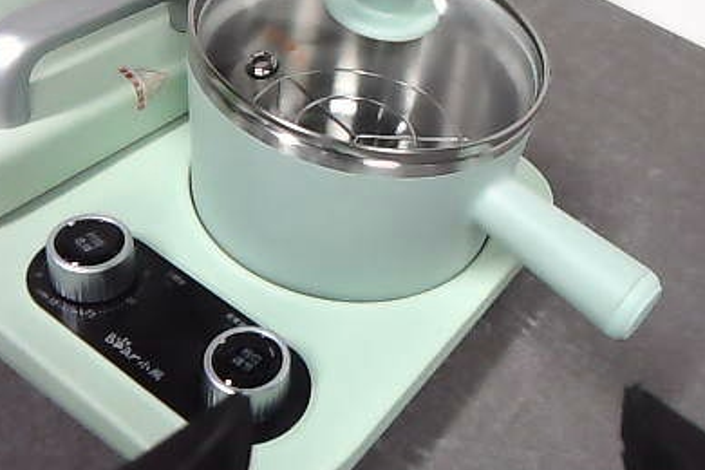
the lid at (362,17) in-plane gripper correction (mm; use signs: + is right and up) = (-31, 29)
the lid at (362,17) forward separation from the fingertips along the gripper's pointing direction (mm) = 240
